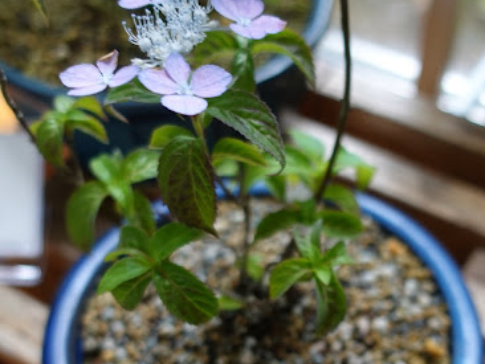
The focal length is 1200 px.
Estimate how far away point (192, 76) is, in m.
0.352
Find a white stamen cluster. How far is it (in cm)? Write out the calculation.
Position in the image: (170, 28)
Opposite edges: (133, 60), (208, 3)
Size in pixels = sqrt((208 - 133)**2 + (60 - 3)**2) = 94 px
Physical size ~ 2.8 cm
Depth = focal length * physical size / size in pixels = 1200 * 2.8 / 94 = 35.7 cm
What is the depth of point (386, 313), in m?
0.508
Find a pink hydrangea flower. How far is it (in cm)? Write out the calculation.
Position in the image: (186, 85)
Opposite edges: (139, 81), (228, 86)
Size in pixels = sqrt((228 - 139)**2 + (86 - 81)**2) = 89 px
Physical size ~ 2.6 cm
Depth = focal length * physical size / size in pixels = 1200 * 2.6 / 89 = 35.1 cm
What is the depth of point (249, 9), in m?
0.381
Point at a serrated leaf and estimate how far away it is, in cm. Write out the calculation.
Position in the image: (188, 183)
Opposite edges: (176, 138), (200, 228)
Size in pixels = sqrt((200 - 176)**2 + (228 - 138)**2) = 93 px
Physical size ~ 2.8 cm
Depth = focal length * physical size / size in pixels = 1200 * 2.8 / 93 = 36.1 cm
